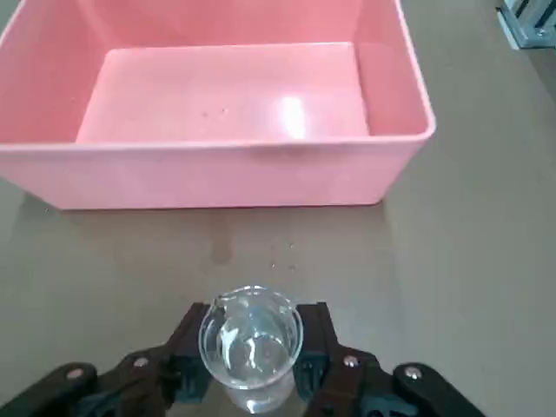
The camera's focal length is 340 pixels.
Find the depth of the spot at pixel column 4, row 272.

28.1 cm

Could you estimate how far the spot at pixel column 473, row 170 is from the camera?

31.8 cm

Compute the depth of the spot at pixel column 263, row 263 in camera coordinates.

28.1 cm

